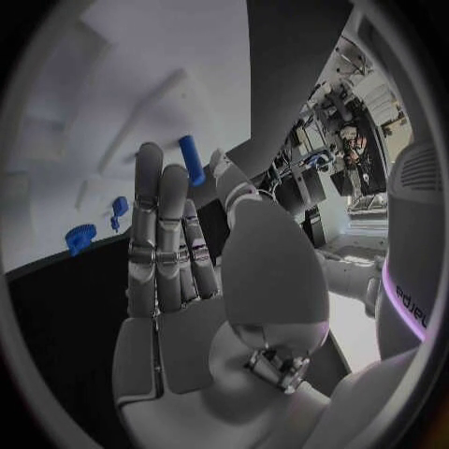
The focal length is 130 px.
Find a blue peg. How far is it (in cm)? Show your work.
Pixel: (191, 159)
Edges: (184, 135), (199, 185)
Apparent span = sqrt((199 - 184)**2 + (185 - 135)**2) = 52 px
Actual span ~ 4.7 cm
Distance from the camera = focal length * actual span / apparent span = 130 * 4.7 / 52 = 11.8 cm
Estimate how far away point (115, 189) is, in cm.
12.6
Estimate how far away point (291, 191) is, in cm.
111.6
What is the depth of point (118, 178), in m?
0.113
